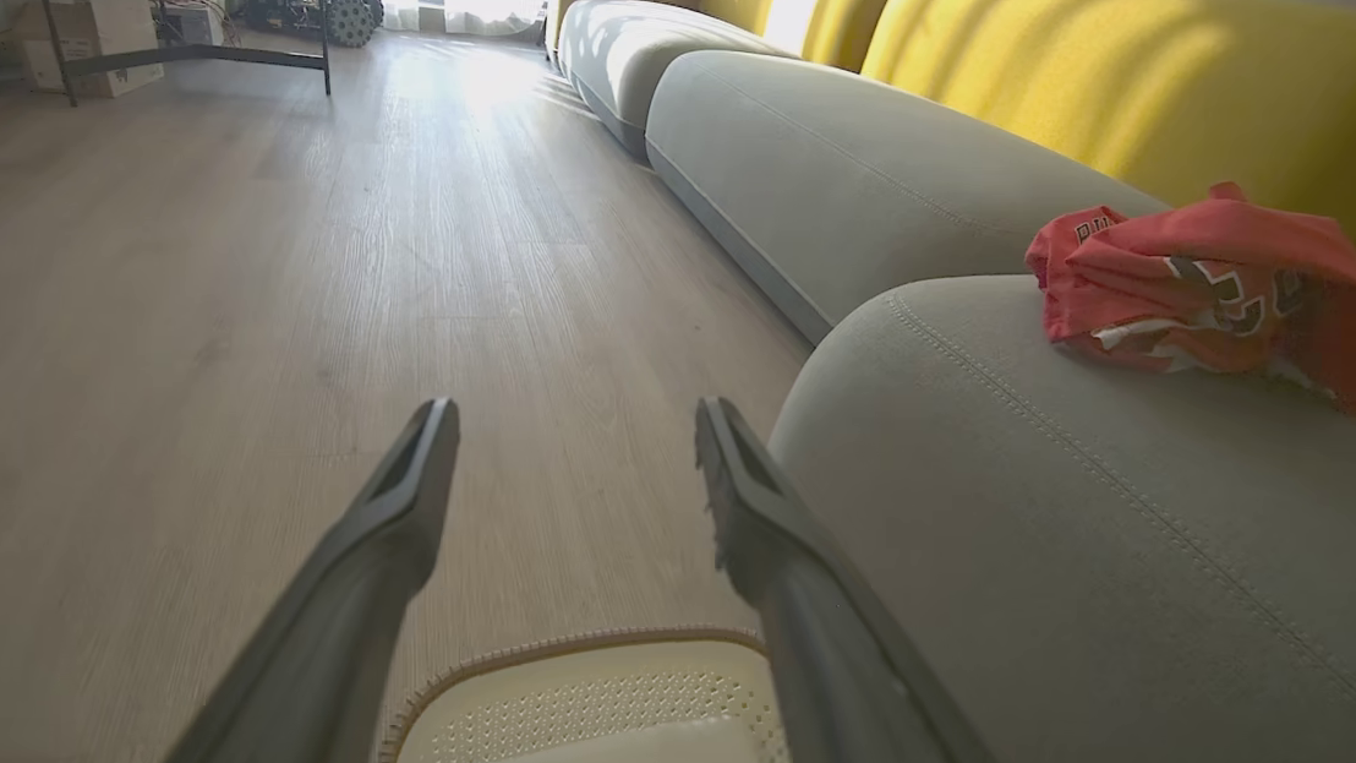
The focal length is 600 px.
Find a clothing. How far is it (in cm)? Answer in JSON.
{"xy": [1196, 288], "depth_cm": 38.7}
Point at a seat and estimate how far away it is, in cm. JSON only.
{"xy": [1037, 559], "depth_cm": 39.2}
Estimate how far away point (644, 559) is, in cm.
68.4
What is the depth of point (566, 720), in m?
0.46
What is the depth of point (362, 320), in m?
1.01
